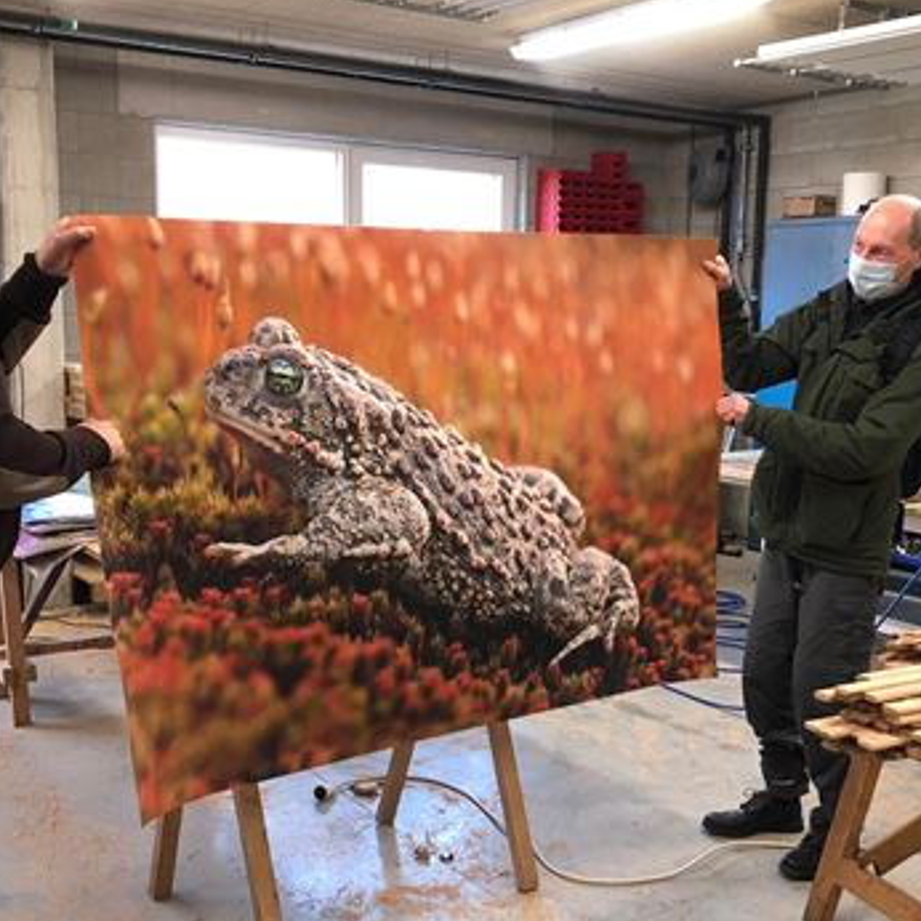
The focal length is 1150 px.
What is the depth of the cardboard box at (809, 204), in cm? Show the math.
Edges: (780, 204), (837, 204)
True size ≈ 32.3 cm
Size in the image = 837 − 780 = 57 px
Depth = focal length × true size / size in the image = 1150 × 32.3 / 57 = 651.7 cm
